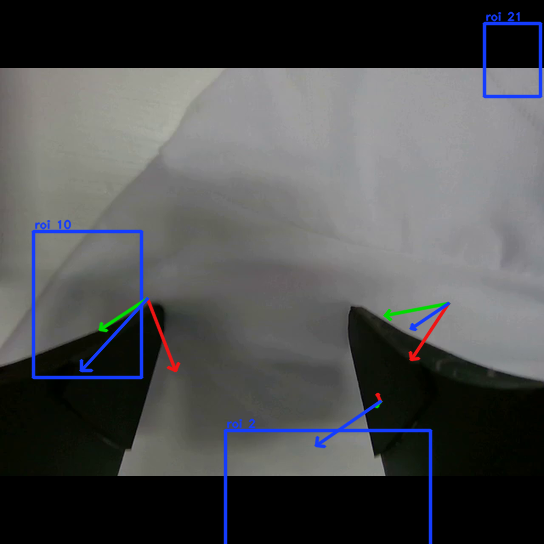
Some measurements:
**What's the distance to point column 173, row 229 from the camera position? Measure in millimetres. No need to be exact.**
144

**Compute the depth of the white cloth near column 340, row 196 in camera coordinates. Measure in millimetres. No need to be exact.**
147

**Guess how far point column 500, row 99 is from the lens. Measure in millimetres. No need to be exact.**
144

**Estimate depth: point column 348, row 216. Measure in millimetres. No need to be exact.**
149

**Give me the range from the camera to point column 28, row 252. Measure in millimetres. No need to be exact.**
140

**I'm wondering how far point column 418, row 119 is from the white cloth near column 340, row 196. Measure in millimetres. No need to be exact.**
47

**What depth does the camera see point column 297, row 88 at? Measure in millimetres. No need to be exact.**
136

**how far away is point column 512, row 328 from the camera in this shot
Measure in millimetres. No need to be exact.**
170

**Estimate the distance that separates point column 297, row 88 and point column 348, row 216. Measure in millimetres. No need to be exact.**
57

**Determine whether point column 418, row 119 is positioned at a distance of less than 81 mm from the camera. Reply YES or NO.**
NO.

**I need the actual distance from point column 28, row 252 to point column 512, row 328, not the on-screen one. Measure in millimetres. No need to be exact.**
233

